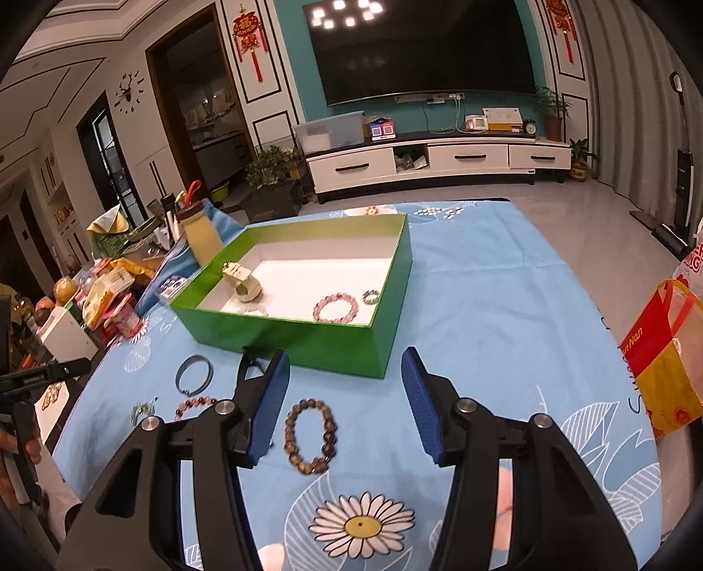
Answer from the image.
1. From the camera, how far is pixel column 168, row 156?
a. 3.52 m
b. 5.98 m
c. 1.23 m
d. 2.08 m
d.
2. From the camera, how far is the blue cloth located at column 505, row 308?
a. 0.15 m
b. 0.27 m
b.
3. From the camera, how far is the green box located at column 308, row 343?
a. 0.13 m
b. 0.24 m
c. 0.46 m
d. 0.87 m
b.
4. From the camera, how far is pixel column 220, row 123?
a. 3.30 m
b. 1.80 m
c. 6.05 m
a.
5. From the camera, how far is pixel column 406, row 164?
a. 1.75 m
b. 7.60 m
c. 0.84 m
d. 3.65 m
a.
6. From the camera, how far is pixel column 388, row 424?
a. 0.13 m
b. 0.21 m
b.
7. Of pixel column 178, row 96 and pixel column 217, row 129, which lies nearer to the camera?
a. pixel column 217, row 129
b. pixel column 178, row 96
b.
